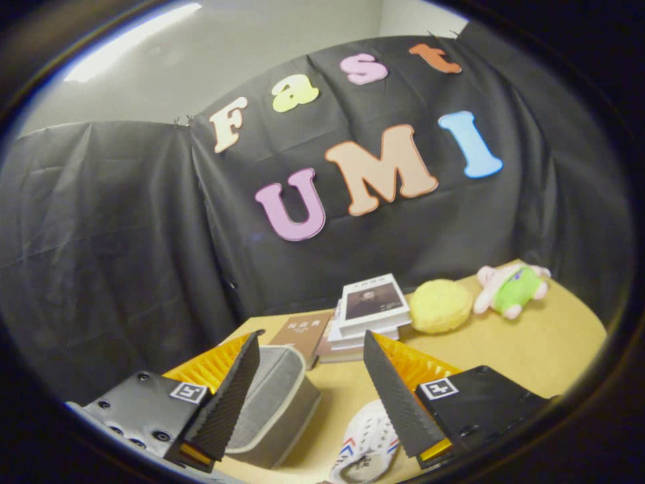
Query: what is distance of the point at 363,369 to the camera
Give it in centimeters.
Result: about 41.1 centimeters
Query: From where this photo was taken, how far away is the grey fabric storage box at pixel 273,404 (centimeters)?
Result: about 21.8 centimeters
Query: From the camera, how far is the brown book at pixel 299,333 (centimeters)?
Result: about 59.4 centimeters
Query: For the point at 300,199 and the yellow round plush at pixel 440,305, whose distance to the camera is larger?
Result: the point at 300,199
Query: When you look at this photo, can you tell me which of the two, the point at 334,136 or the point at 494,251, is positioned farther away from the camera that took it?
Result: the point at 334,136
Query: What's the camera's distance to the point at 293,233 (centimeters)?
Result: about 100.6 centimeters
